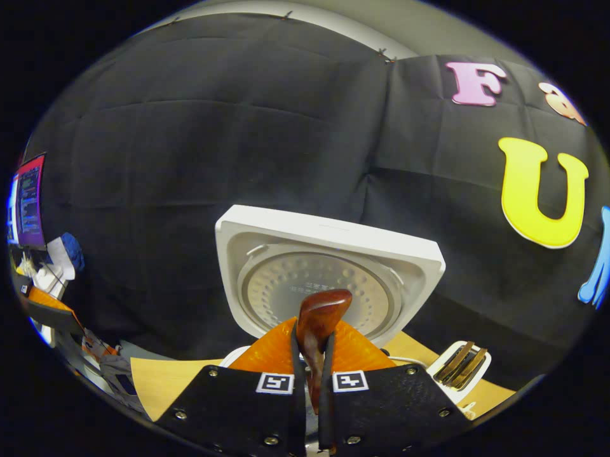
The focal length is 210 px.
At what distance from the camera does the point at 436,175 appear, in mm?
The z-distance from the camera to the point at 436,175 is 539 mm.

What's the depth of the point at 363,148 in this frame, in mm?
The point at 363,148 is at a depth of 752 mm.

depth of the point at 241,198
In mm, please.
In this image, the depth of the point at 241,198 is roughly 728 mm.

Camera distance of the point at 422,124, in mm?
The point at 422,124 sits 557 mm from the camera.

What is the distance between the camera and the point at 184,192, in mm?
The depth of the point at 184,192 is 641 mm.

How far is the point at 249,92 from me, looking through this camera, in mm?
The point at 249,92 appears at a camera distance of 573 mm.

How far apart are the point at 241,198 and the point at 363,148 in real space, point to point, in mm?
The estimated distance from the point at 363,148 to the point at 241,198 is 527 mm.

